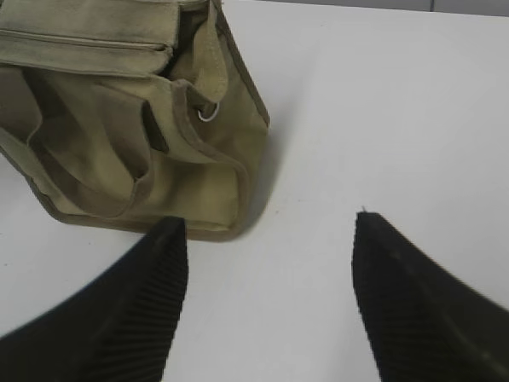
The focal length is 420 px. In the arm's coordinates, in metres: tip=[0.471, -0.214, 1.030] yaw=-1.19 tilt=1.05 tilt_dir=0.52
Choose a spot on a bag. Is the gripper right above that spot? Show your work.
Bag: at (135, 118)
Going straight down, the gripper lands at: (340, 373)
Offset right in the picture: about -0.115 m
Offset up in the picture: about 0.147 m
Picture right, in the arm's axes = (cos(yaw), sin(yaw)) = (cos(-1.19), sin(-1.19)) = (0.372, -0.928)
Picture up, in the arm's axes = (-sin(yaw), cos(yaw)) = (0.928, 0.372)
Move = offset right * picture right + offset up * picture up = -0.115 * (0.372, -0.928) + 0.147 * (0.928, 0.372) = (0.094, 0.161) m
Target = tip + move = (0.471, -0.214) + (0.094, 0.161) = (0.565, -0.053) m
Distance to move = sqrt(0.094^2 + 0.161^2) = 0.186 m
Lined up (within 0.02 m)? 0.186 >= 0.02, so no
